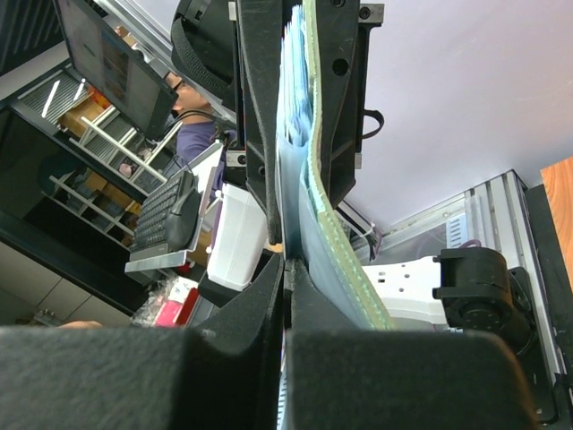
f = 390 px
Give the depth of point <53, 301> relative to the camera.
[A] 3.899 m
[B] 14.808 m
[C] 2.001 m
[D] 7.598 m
[A] 3.899 m
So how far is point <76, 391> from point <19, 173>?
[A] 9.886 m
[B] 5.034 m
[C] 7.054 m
[B] 5.034 m
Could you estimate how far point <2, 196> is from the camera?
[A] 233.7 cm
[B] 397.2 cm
[B] 397.2 cm
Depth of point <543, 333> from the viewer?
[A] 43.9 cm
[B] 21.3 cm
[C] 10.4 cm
[A] 43.9 cm
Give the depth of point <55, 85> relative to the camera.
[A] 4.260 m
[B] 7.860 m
[A] 4.260 m
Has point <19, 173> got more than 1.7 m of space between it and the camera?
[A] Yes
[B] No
[A] Yes
